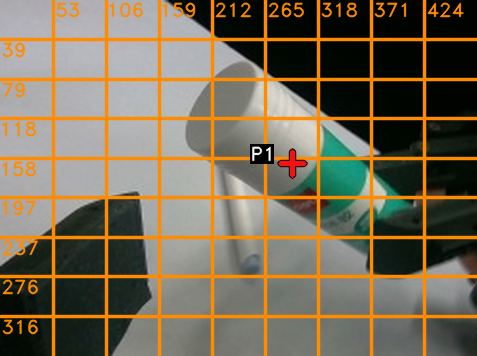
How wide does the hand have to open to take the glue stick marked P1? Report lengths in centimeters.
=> 2.3
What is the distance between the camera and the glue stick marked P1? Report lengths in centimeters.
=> 10.5
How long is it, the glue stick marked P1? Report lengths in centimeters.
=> 6.4
